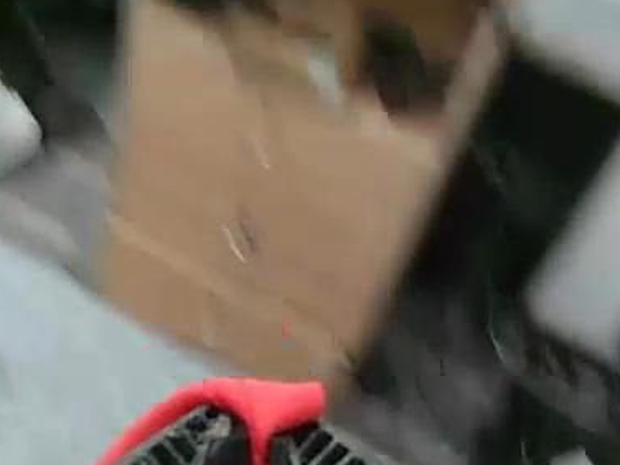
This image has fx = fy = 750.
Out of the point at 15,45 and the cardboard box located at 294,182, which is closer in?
The cardboard box located at 294,182
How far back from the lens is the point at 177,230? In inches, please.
49.0 in
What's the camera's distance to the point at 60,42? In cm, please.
186.6 cm
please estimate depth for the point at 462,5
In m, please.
0.985 m
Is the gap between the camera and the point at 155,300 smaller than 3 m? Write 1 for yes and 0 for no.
1
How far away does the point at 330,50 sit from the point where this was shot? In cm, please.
97.8 cm
